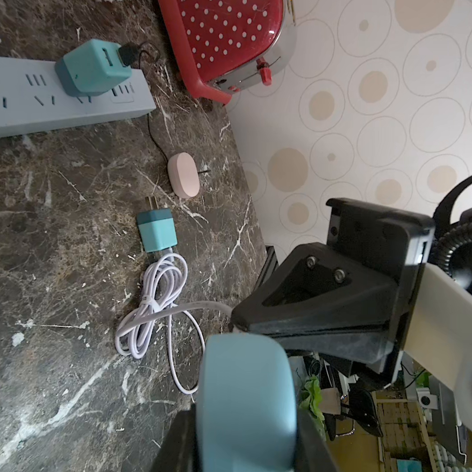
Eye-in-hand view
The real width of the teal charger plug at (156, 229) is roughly 0.041 metres.
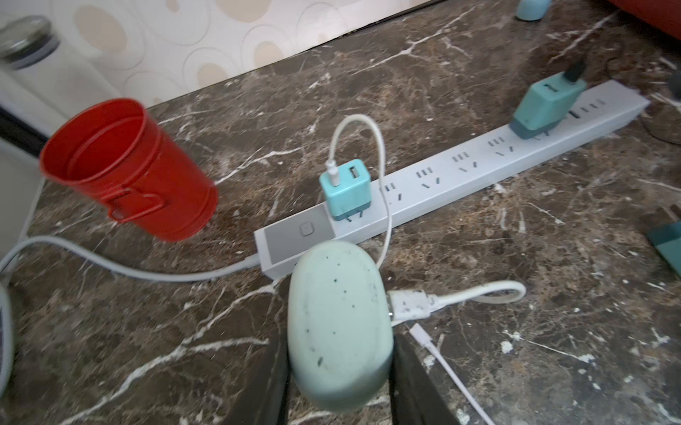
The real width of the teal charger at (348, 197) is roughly 0.040 metres.
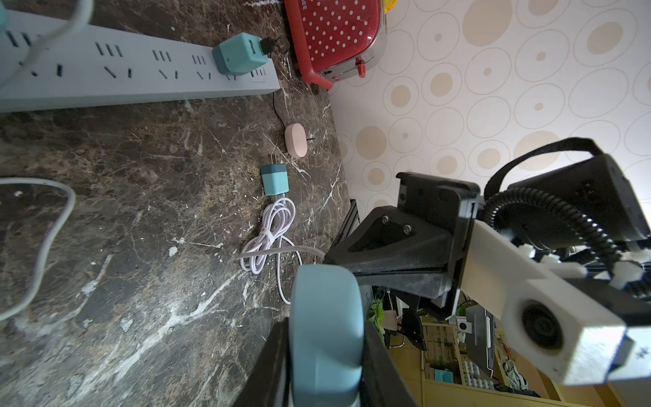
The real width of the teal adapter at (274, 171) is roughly 0.040 metres.
